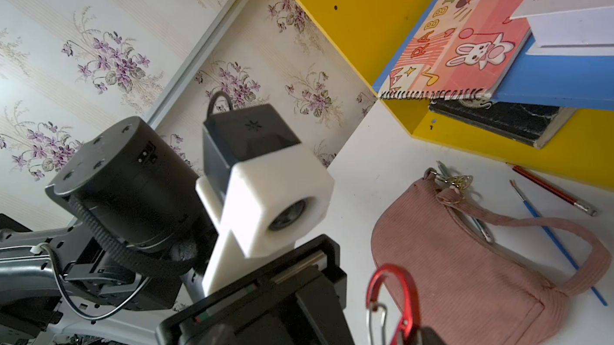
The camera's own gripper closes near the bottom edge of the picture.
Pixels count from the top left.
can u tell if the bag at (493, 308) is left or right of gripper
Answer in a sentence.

Measured against the claw, the bag at (493, 308) lies right.

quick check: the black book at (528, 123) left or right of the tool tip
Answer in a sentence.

The black book at (528, 123) is positioned to the gripper's right.

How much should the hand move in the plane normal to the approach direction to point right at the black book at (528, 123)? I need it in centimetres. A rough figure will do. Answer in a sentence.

Aligning the claw with the black book at (528, 123) in the gripper's frame takes 28 cm to the right and 3 cm down.

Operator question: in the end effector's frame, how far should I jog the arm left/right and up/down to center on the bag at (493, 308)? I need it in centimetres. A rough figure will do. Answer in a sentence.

Aligning the claw with the bag at (493, 308) in the tool frame takes 20 cm to the right and 18 cm down.

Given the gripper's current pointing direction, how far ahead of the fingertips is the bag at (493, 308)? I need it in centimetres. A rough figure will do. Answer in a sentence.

For the fingertips to be even with the bag at (493, 308), the arm must advance 17 cm.

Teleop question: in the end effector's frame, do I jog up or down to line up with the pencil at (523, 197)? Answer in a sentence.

In the gripper's frame, the vertical direction toward the pencil at (523, 197) is down.

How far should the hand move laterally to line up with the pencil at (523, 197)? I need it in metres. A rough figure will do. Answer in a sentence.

Centering the tool tip on the pencil at (523, 197) calls for a sideways translation of 0.26 m to the right.

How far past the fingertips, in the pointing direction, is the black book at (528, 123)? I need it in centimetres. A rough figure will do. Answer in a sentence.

In the pointing direction, the distance still to close between the jaws and the black book at (528, 123) is 31 cm.

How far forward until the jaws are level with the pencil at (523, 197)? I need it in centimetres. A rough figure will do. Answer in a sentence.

The forward distance from the fingertips along the approach axis to the pencil at (523, 197) is 26 cm.

